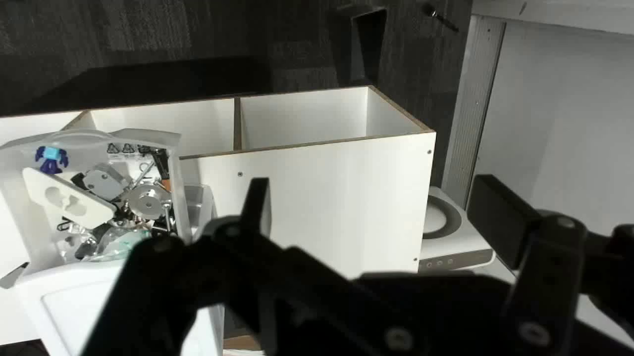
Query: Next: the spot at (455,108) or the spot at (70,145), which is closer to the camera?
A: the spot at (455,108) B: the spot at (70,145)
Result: B
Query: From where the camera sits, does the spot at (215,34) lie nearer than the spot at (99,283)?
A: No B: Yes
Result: A
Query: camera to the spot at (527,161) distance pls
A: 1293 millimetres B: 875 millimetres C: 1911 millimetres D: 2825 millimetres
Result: A
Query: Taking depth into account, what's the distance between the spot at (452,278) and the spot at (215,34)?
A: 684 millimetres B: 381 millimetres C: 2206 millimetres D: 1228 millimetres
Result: D
